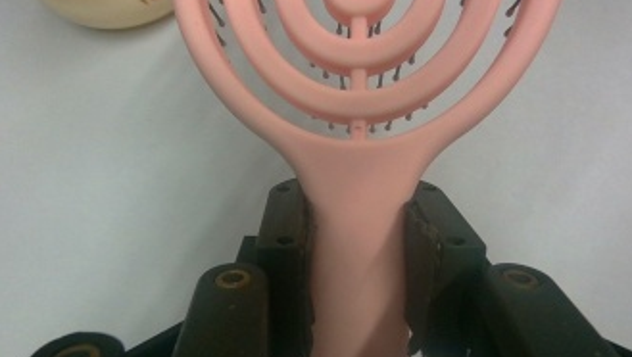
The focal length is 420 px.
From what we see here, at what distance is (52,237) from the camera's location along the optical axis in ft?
0.595

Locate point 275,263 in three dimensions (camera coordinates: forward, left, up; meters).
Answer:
(0.069, 0.007, -0.014)

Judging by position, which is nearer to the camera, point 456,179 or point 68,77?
point 456,179

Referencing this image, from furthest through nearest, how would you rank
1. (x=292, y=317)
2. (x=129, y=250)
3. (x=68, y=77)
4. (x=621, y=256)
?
(x=68, y=77), (x=129, y=250), (x=621, y=256), (x=292, y=317)

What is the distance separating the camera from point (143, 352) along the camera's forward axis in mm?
63

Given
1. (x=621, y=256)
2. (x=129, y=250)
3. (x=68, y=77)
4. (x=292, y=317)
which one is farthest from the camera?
(x=68, y=77)

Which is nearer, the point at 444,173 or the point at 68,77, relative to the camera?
the point at 444,173

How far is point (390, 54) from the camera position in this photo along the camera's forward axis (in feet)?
0.234

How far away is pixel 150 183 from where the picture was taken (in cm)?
18.2

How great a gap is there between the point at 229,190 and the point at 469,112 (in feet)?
0.403

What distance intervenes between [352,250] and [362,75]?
0.030 m

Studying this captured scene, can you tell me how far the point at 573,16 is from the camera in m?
0.179

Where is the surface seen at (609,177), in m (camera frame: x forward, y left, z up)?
(0.160, -0.113, 0.000)

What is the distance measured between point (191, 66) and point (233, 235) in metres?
0.083

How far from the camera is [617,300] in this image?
14.8 cm

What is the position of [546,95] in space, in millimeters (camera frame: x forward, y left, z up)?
(171, -94, 34)

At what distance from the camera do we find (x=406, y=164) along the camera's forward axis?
7.3 centimetres

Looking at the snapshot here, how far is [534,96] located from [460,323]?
13.8cm

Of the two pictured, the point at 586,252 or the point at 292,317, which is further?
the point at 586,252

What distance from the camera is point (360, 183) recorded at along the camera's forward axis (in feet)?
0.238

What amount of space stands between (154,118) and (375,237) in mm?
150

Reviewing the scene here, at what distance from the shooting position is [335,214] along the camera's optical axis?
73mm

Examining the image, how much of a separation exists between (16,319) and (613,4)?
0.941ft
